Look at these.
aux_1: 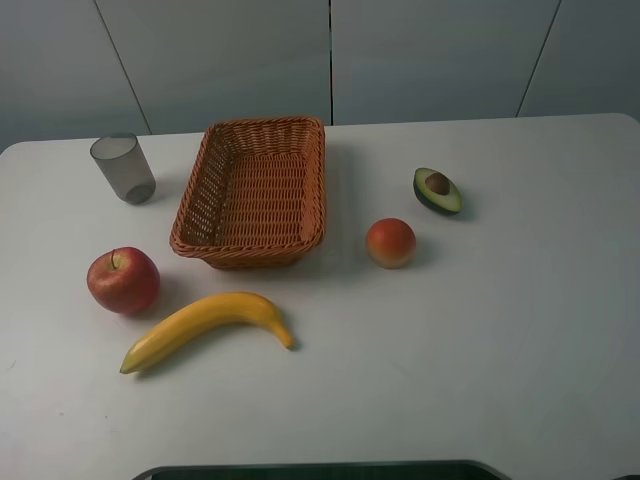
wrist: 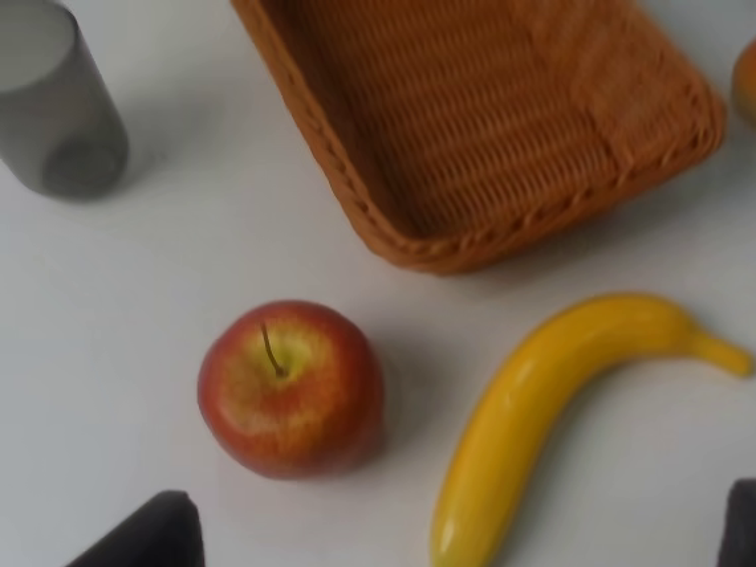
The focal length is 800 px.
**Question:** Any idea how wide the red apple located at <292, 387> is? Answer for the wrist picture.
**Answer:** 3.2 inches.

